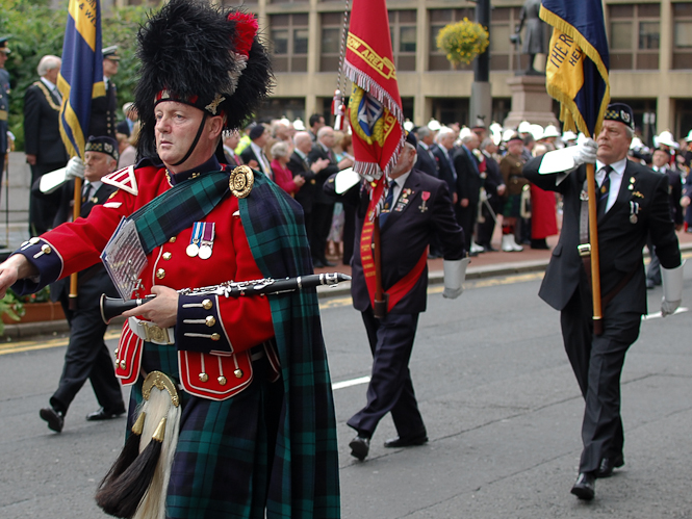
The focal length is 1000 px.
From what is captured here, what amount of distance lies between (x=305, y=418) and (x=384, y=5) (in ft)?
12.8

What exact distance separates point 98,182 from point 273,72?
3872mm

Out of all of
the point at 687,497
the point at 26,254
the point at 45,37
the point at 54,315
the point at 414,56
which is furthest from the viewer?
the point at 414,56

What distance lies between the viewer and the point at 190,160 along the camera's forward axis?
3.50 meters

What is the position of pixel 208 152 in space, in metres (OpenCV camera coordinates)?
(-0.49, -0.38, 3.54)

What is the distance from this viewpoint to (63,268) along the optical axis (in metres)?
3.33

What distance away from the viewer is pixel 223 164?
3.66m

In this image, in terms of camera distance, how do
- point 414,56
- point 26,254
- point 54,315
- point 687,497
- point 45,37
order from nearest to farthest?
1. point 26,254
2. point 687,497
3. point 54,315
4. point 45,37
5. point 414,56

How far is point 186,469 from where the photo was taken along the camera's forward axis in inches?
129

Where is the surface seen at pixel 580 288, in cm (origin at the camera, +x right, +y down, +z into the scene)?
(137, 17, 582)

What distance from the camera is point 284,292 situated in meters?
3.27

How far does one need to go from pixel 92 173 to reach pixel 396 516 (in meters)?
3.50

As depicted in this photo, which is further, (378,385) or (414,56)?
(414,56)

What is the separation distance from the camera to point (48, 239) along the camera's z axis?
332cm

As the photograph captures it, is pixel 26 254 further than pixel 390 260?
No

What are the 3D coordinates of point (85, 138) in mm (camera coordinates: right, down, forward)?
(-1992, -925, 7684)

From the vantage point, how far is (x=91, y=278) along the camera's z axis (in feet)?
22.7

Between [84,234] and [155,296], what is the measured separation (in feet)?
1.27

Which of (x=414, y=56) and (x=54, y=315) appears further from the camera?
(x=414, y=56)

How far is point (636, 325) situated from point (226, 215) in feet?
10.3

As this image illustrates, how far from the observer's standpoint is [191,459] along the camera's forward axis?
10.7ft

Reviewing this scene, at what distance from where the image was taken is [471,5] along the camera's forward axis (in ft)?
153

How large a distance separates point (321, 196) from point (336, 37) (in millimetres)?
35870
